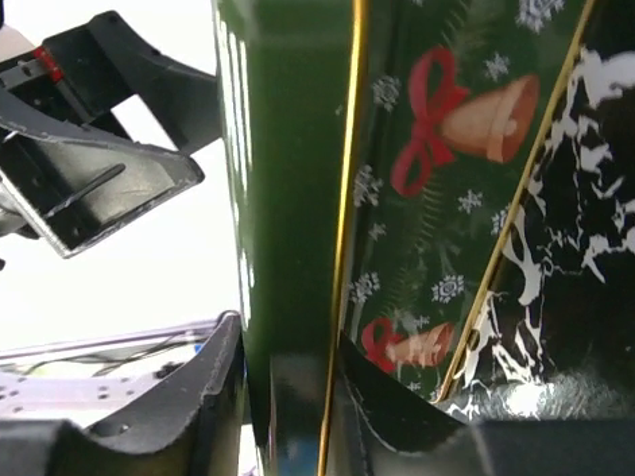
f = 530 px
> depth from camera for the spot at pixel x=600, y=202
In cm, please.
11.7 cm
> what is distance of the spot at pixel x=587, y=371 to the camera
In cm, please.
12.6 cm
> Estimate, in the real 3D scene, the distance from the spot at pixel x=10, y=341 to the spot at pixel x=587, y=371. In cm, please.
104.3 cm
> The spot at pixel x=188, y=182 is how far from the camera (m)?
0.239 m
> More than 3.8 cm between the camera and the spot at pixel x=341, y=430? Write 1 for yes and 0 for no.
1
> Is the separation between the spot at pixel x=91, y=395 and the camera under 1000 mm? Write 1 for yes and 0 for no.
1
